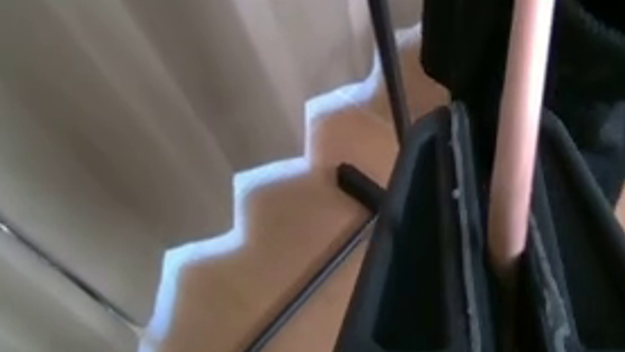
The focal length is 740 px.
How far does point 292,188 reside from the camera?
1.408 meters

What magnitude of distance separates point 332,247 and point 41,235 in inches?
19.13

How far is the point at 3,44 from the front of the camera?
855 mm

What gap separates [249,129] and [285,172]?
0.677ft

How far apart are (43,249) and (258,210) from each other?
1.405ft

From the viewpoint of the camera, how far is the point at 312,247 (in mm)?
1342

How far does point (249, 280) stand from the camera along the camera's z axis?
4.380 ft

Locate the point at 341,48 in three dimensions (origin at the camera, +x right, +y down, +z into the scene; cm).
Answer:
(5.2, -21.5, 124.3)

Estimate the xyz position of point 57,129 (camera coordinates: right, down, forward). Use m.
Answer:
(-0.311, -0.058, 0.970)

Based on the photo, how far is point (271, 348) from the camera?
4.166 feet

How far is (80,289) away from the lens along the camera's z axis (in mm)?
1143

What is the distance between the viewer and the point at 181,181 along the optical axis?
1206 mm

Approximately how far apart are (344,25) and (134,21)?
38.2cm

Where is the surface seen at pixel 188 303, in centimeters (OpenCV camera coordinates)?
(-21.0, 22.2, 133.7)

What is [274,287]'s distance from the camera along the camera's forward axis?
131.9 cm

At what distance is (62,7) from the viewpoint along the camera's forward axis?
34.41 inches
